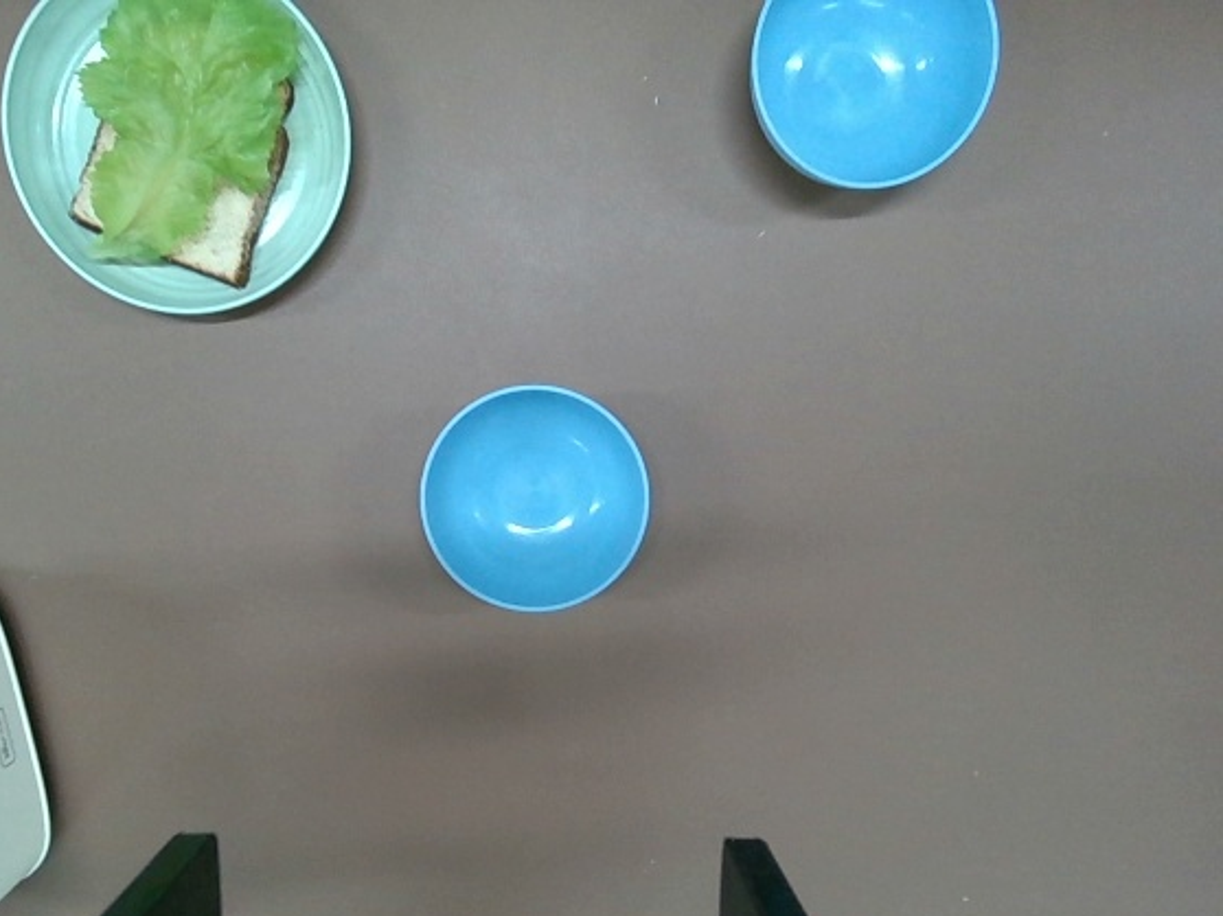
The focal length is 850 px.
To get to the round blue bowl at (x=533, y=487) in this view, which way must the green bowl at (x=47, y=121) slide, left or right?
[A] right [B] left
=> A
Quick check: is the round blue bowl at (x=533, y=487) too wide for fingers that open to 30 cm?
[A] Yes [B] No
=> B
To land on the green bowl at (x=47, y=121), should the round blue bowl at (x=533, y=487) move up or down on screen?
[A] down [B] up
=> B
